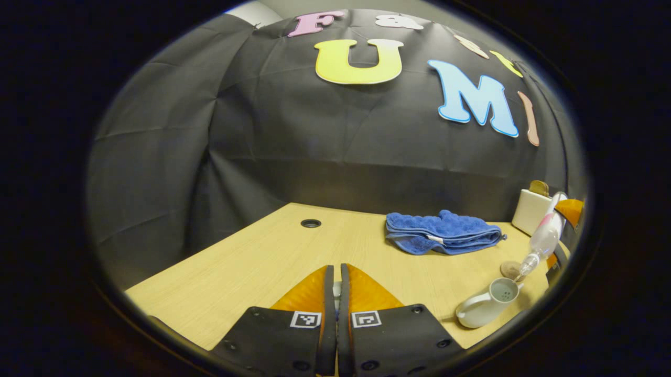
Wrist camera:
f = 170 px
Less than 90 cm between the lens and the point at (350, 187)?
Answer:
Yep
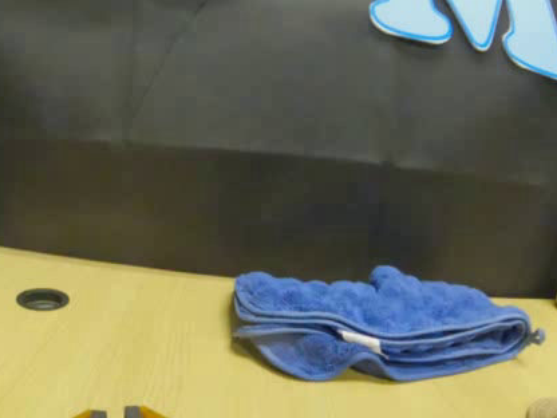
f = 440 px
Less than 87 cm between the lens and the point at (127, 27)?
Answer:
Yep
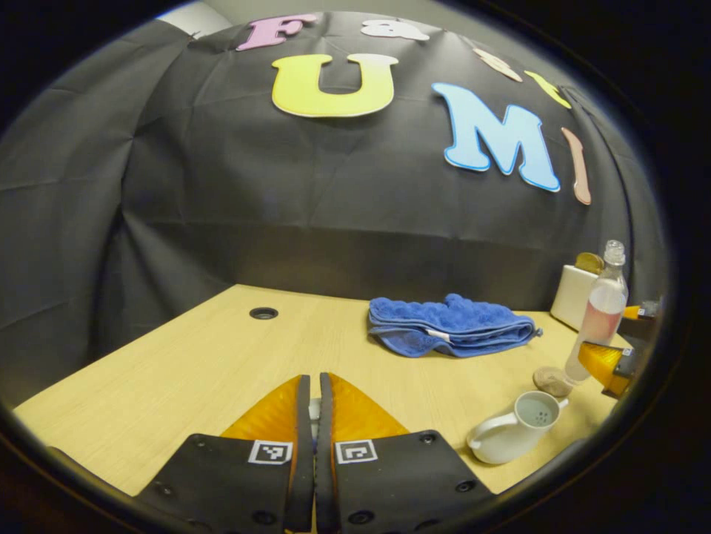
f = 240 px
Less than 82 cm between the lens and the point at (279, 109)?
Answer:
Yep
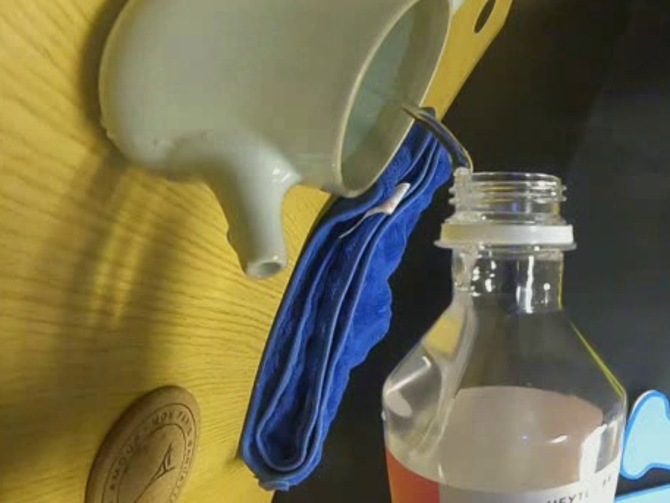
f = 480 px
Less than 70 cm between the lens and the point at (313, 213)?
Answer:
Yep
